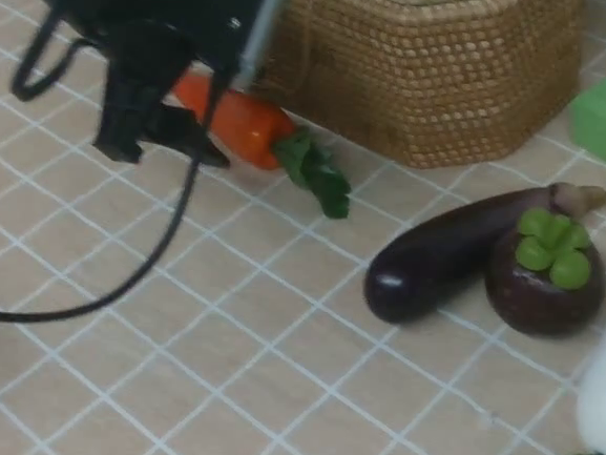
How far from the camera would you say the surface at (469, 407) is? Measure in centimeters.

48.2 centimeters.

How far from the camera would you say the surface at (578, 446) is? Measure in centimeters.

45.6 centimeters.

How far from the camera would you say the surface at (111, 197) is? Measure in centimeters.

64.5 centimeters.

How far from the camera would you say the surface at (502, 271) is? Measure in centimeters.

48.6 centimeters.

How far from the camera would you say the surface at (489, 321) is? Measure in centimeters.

52.1 centimeters.

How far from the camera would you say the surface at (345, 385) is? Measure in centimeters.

50.5 centimeters.

